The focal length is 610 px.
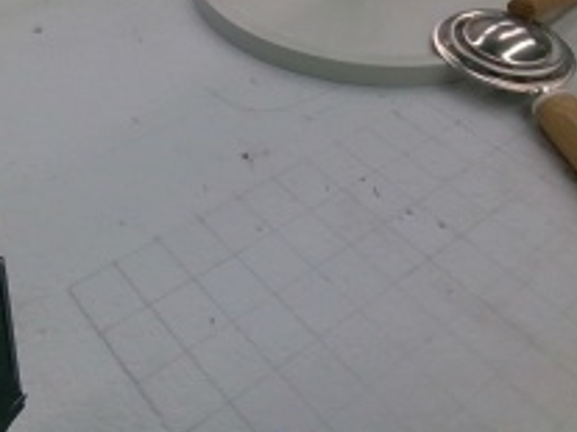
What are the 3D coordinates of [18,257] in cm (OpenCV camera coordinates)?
(-10.2, 1.6, 22.1)

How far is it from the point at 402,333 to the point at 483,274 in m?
0.04

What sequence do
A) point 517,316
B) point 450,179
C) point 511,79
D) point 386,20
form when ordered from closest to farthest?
point 517,316
point 450,179
point 511,79
point 386,20

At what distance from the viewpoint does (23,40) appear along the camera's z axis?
0.32 m

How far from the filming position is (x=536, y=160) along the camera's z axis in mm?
287

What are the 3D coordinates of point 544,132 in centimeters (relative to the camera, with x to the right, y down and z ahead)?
(12.2, -4.0, 30.2)

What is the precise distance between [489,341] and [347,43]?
177 millimetres

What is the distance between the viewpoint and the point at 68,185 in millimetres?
250

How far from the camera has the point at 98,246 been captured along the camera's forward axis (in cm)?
22.9

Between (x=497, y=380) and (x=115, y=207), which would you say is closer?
(x=497, y=380)

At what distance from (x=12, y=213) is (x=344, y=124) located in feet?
0.51

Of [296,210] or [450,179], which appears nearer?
[296,210]

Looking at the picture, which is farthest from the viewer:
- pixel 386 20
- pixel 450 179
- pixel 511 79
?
pixel 386 20

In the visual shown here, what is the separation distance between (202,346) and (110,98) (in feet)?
0.48

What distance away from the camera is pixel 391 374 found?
0.20m

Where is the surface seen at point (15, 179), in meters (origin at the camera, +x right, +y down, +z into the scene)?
(-0.116, -0.015, 0.249)

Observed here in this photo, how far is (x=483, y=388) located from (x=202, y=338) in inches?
3.75

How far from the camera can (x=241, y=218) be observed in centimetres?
24.6

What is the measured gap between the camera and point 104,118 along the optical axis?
282 millimetres

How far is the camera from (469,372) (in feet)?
0.68

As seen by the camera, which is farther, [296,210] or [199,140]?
[199,140]

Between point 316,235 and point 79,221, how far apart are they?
0.310ft

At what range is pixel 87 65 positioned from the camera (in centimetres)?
31.1
